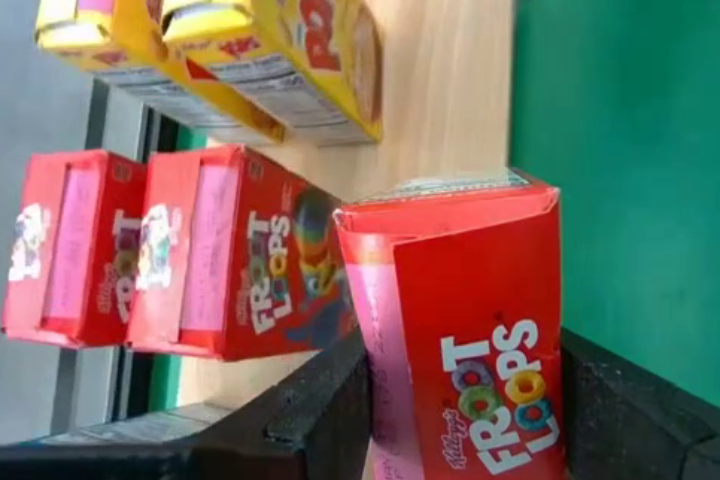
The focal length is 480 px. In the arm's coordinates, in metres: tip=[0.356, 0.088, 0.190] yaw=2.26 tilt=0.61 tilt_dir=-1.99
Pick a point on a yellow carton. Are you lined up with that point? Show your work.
Yellow carton: pixel (285, 40)
Going straight down, the gripper lands at: (461, 345)
Gap right in the picture ~ -0.076 m
Gap up in the picture ~ 0.118 m
Picture right, in the arm's axes = (cos(yaw), sin(yaw)) = (cos(2.26), sin(2.26)) = (-0.636, 0.772)
Picture up, in the arm's axes = (-sin(yaw), cos(yaw)) = (-0.772, -0.636)
Move = gap right * picture right + gap up * picture up = -0.076 * (-0.636, 0.772) + 0.118 * (-0.772, -0.636) = (-0.043, -0.134) m
Target = tip + move = (0.356, 0.088) + (-0.043, -0.134) = (0.313, -0.046) m
Distance to move = sqrt((-0.043)**2 + (-0.134)**2) = 0.141 m
Lined up (within 0.02 m)? 0.141 >= 0.02, so no
